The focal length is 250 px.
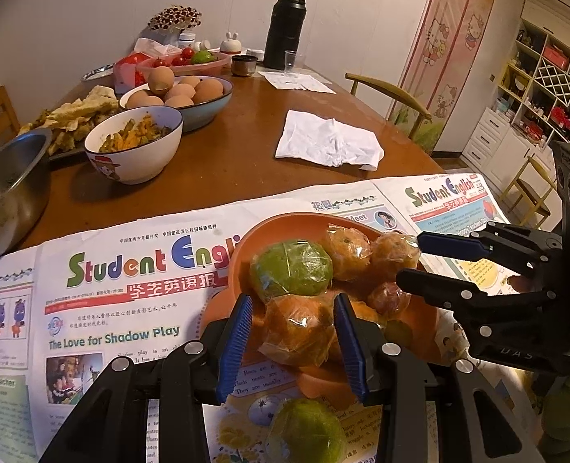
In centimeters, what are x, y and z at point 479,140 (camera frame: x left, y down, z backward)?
(-229.0, -111.5, -219.0)

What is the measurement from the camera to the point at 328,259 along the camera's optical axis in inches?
6.35

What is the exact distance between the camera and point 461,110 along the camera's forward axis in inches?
71.98

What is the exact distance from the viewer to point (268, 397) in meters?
0.130

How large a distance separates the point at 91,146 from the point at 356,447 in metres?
0.352

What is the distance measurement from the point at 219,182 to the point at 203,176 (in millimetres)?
21

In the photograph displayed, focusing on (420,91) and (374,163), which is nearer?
(374,163)

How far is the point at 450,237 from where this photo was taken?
159 millimetres

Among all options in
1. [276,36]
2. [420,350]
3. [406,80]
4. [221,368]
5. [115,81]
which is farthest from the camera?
[406,80]

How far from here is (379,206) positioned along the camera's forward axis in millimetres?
276

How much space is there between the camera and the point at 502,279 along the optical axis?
231mm

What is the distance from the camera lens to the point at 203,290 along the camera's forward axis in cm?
17.3

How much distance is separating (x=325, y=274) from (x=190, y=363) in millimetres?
105

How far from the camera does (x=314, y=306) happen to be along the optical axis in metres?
0.121

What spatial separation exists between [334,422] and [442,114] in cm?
241.3

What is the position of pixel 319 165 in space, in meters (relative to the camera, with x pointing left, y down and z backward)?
(-0.044, -0.085, -0.313)

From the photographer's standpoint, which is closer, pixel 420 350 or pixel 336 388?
pixel 336 388

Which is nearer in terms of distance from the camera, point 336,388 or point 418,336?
point 336,388

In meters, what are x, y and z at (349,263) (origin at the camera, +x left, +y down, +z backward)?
(-0.045, 0.022, -0.173)

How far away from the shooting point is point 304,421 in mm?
98

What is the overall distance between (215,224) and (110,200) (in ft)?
0.418

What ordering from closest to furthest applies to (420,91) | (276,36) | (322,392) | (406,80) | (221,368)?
1. (221,368)
2. (322,392)
3. (276,36)
4. (406,80)
5. (420,91)

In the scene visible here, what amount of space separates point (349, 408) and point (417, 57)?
1.874 metres
